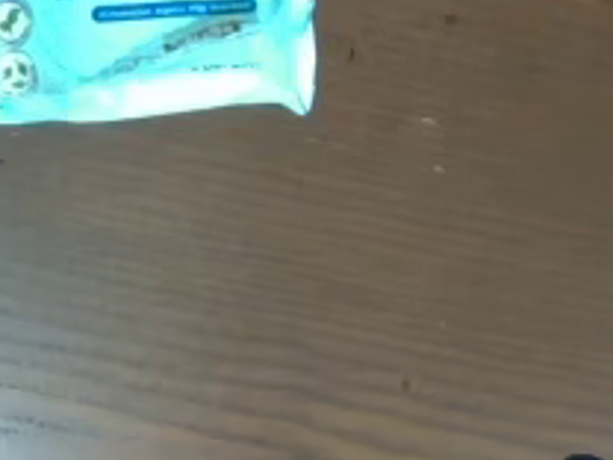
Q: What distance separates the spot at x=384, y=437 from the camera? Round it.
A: 38 cm.
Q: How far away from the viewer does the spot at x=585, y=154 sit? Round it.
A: 39 cm.
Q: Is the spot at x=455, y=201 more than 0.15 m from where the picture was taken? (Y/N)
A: Y.
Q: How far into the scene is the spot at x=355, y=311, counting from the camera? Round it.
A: 36 cm.
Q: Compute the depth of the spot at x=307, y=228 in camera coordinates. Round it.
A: 34 cm.
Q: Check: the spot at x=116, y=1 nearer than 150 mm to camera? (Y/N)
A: N.
